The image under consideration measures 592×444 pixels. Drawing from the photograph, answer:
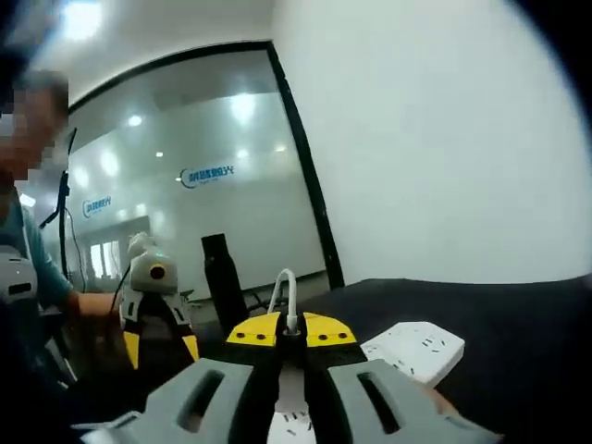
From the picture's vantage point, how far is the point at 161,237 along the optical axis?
0.69 m

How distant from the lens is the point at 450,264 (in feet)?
0.96

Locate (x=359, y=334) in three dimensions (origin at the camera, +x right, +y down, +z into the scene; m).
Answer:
(0.099, 0.172, 0.252)

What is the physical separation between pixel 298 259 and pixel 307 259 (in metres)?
0.04

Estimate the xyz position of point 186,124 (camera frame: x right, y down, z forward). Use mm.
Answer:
(-536, -485, 775)

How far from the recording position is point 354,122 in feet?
1.64

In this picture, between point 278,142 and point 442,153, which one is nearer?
point 442,153

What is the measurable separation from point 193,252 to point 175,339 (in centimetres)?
58.5

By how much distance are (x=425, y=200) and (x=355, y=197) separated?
0.27 m

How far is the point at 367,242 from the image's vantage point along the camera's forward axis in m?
0.58

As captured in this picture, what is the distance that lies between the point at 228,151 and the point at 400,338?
0.89m

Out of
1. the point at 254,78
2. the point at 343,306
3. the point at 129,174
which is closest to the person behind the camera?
the point at 343,306

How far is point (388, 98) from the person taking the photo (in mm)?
350

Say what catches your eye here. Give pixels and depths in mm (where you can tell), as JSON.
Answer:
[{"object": "dark bottle", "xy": [219, 277], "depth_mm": 352}, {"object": "glass partition", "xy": [213, 185]}, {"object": "white wall", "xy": [444, 139], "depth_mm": 253}]

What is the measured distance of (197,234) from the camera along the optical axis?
72.8 cm

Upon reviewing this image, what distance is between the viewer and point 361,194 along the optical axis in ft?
1.85

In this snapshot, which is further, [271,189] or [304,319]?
[271,189]

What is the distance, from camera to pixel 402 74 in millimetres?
278
